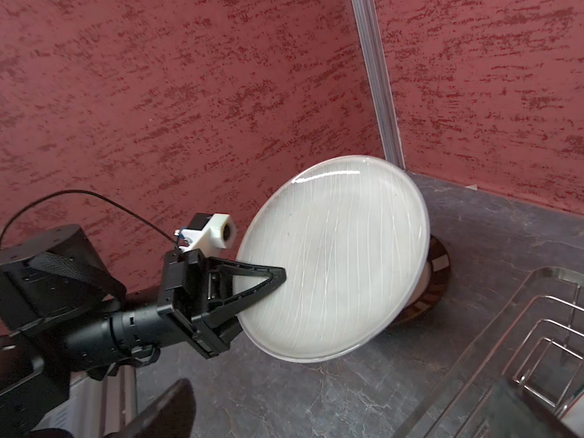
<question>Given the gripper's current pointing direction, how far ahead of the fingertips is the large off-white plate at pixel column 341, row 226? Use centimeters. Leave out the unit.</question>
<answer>22.4</answer>
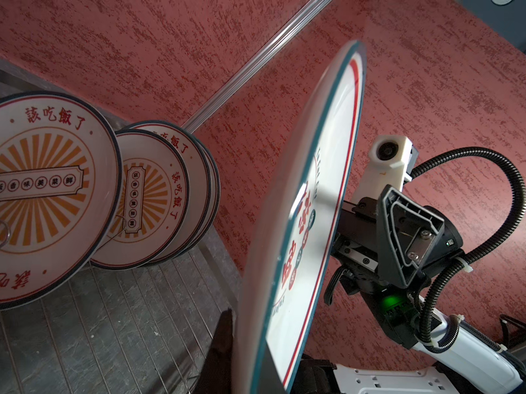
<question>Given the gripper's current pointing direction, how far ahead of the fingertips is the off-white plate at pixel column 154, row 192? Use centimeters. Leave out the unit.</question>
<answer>21.9</answer>
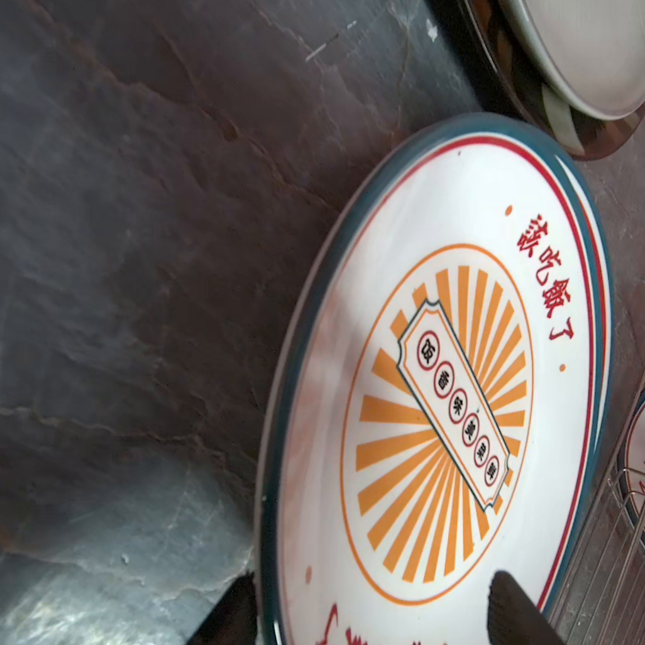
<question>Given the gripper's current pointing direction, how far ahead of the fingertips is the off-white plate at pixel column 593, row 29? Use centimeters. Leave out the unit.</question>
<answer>18.0</answer>
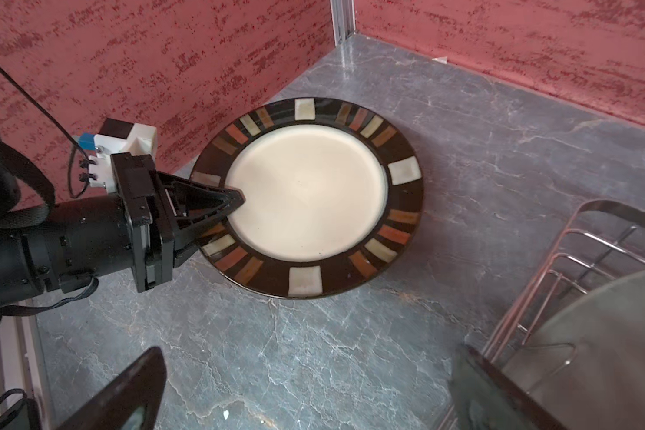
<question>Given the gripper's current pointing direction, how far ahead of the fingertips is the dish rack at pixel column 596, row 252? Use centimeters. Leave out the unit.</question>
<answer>17.8</answer>
